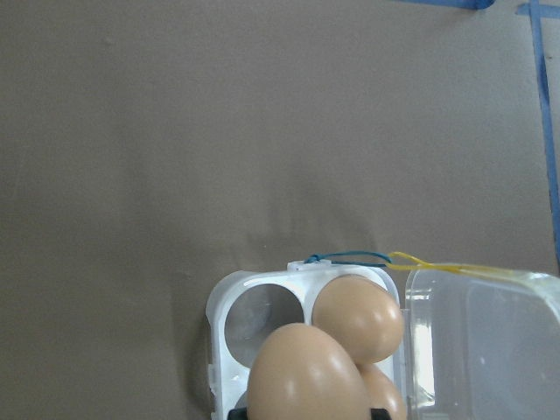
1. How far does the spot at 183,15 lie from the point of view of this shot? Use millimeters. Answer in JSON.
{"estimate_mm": 226}
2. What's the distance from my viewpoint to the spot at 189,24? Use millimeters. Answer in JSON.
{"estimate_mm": 227}
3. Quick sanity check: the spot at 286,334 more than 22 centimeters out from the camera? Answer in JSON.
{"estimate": false}
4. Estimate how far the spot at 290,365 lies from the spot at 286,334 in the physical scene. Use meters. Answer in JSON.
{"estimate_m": 0.015}
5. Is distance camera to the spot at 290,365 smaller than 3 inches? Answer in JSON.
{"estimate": false}
